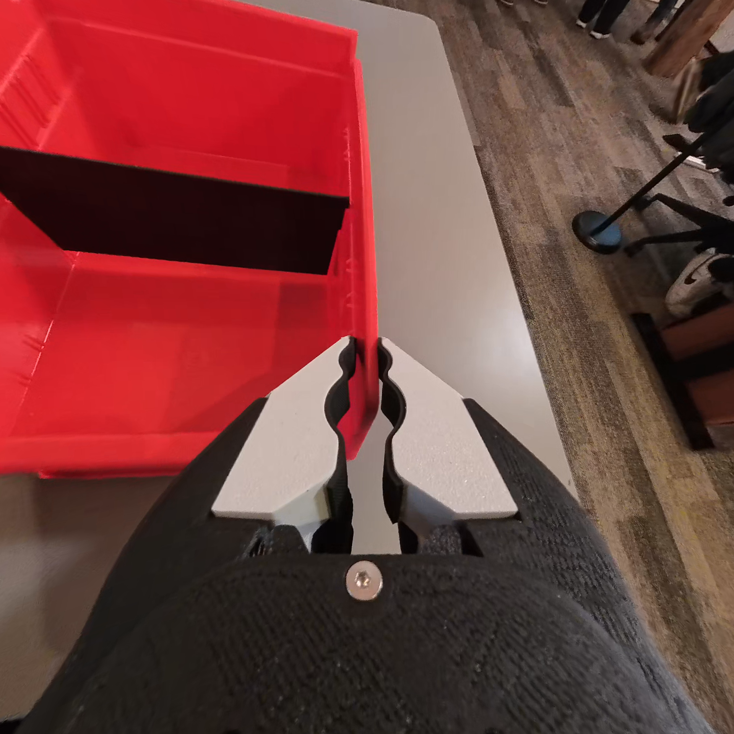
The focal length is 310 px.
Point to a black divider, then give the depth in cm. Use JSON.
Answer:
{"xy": [179, 214], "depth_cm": 18.8}

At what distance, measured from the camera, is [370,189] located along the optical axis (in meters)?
0.163

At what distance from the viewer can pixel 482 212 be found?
32.9cm

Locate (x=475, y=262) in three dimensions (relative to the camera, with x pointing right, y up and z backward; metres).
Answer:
(0.106, 0.101, -0.300)

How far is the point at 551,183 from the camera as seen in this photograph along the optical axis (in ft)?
5.064

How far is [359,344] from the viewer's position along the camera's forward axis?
141mm

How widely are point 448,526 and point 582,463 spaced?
3.970ft

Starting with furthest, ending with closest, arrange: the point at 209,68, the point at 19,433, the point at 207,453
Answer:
the point at 209,68 > the point at 19,433 > the point at 207,453

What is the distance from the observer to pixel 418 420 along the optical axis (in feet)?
0.287

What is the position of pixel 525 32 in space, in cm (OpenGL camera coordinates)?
(110.5, 233.1, -214.7)

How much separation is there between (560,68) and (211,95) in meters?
2.882

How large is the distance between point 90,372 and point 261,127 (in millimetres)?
231

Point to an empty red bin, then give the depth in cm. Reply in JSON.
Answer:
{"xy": [198, 99], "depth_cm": 23.9}

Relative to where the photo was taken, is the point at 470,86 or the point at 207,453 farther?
the point at 470,86

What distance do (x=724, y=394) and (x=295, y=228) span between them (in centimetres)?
157.9

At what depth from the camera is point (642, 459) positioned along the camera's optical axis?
1.059 metres

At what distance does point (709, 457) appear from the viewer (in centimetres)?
111.2

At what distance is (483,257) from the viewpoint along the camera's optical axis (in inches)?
11.98

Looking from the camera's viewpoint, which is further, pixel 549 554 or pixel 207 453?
pixel 207 453
